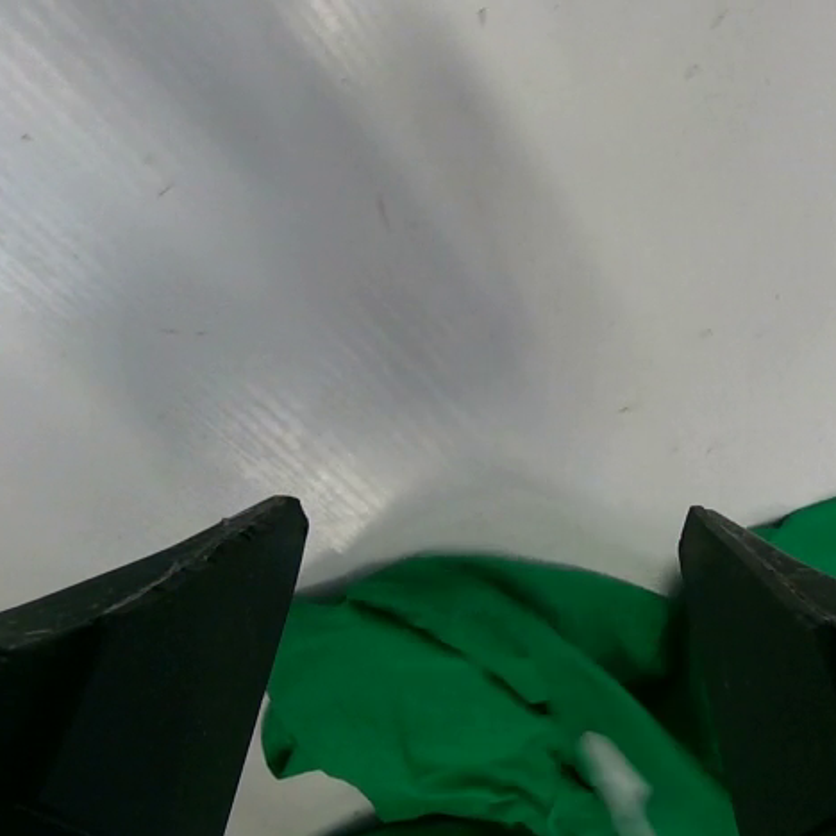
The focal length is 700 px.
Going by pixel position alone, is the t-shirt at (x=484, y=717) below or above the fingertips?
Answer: In the photo, the t-shirt at (x=484, y=717) is below the fingertips.
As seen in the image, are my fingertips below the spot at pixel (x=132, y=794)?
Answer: No.
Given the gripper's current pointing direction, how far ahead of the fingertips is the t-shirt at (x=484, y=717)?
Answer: Roughly 0.018 meters ahead of the tips.
